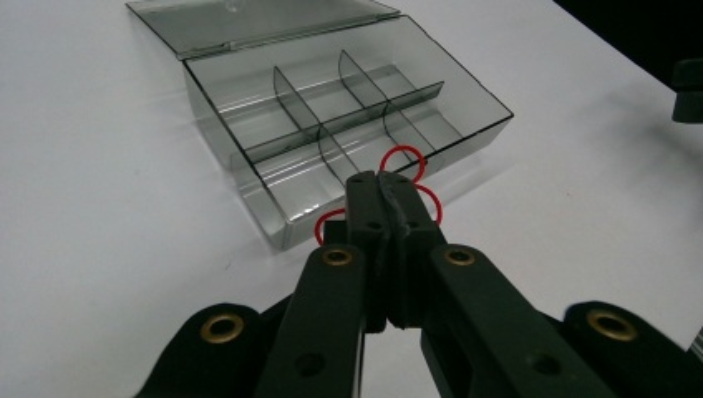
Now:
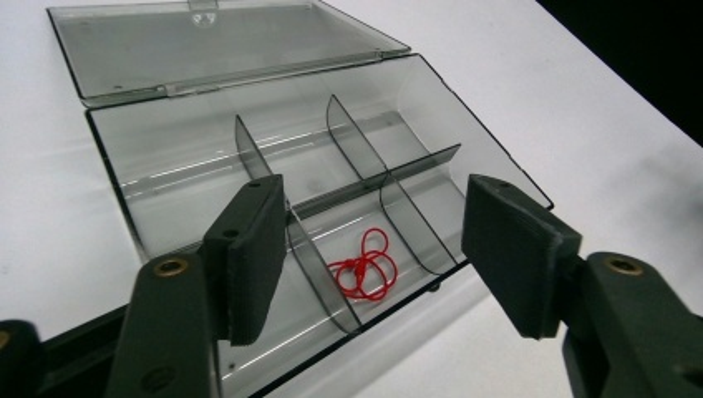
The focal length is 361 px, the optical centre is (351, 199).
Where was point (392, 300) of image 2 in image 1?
hidden
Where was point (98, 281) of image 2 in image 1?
[195, 178]
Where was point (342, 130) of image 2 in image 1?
[352, 78]
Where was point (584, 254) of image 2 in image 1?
[549, 163]
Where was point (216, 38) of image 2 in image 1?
[247, 17]
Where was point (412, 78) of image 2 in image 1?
[402, 36]
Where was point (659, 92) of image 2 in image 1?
[631, 42]
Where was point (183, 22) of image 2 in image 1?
[221, 7]
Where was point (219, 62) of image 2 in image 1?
[253, 34]
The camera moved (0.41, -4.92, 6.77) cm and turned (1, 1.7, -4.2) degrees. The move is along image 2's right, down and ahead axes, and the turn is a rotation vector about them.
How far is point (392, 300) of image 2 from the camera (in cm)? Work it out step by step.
In image 1: hidden, so can't triangulate
Estimated depth ≈ 17.7 cm
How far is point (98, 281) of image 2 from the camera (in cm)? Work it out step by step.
In image 1: (195, 178)
Lens distortion: small
With the camera's turn undone = (195, 178) rotated by (-1, -1.7, 4.2) degrees = (184, 172)
Shift in y = 172 - 281 = -109 px
Pixels from centre = 172 - 199 = -27 px
Depth = (focal length × move down - pixels from centre × move ahead) / shift = (361 × (-4.92) - (-27) × 6.77) / (-109) = (-1776.12 - (-182.79)) / (-109) = -1593.33 / (-109) = 14.6 cm
